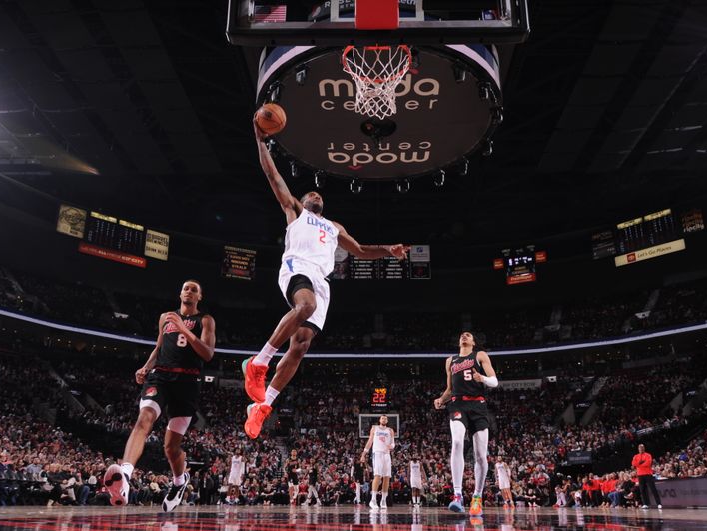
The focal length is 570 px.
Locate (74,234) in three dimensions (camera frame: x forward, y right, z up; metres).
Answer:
(26.53, -12.85, 1.43)

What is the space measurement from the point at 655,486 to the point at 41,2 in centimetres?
1986

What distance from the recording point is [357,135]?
1261cm

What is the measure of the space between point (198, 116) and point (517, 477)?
57.8ft

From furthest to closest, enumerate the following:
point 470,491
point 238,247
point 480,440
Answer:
1. point 238,247
2. point 470,491
3. point 480,440

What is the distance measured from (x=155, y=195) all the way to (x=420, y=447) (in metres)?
17.8

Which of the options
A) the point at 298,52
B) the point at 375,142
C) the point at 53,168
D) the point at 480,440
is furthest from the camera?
the point at 53,168

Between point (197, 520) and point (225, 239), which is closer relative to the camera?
point (197, 520)

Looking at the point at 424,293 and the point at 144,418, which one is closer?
the point at 144,418

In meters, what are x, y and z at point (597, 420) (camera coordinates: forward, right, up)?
(26.38, 11.29, -7.15)

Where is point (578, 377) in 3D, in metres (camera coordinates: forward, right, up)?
(30.44, 12.01, -5.96)

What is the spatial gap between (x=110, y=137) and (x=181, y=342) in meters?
18.4

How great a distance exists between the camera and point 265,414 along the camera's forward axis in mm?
5098

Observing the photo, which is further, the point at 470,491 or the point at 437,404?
the point at 470,491

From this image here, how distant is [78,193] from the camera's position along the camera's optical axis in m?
28.3

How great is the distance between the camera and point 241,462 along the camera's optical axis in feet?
63.5

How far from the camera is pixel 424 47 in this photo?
9831 millimetres

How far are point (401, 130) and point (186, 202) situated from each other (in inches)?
787

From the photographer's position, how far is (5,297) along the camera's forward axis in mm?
25790

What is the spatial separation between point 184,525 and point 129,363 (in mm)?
29002

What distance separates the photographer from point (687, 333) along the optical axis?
2699 cm

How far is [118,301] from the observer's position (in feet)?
103

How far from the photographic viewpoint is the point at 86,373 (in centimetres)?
2809
